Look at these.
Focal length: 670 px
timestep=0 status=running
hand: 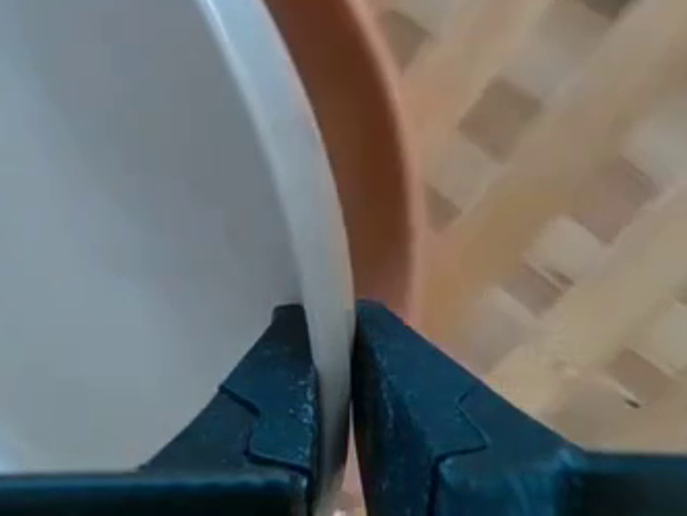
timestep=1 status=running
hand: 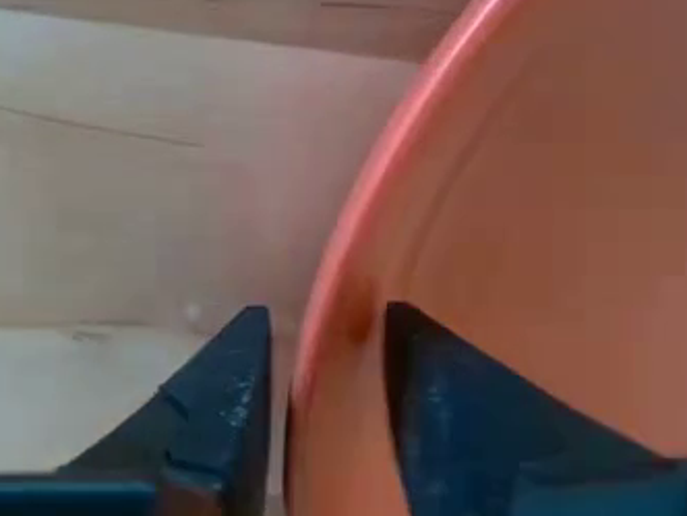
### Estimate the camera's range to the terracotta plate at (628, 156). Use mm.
126

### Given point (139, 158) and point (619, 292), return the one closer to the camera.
point (139, 158)

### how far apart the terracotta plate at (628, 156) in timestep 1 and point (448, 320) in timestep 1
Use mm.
43

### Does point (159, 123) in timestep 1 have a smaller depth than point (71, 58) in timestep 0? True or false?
true

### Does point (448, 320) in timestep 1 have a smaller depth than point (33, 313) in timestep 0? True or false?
true

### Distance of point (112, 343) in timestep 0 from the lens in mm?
148

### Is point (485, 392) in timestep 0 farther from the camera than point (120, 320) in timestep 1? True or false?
false

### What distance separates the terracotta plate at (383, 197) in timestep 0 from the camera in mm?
129

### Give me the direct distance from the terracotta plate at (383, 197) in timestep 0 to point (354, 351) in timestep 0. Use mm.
45

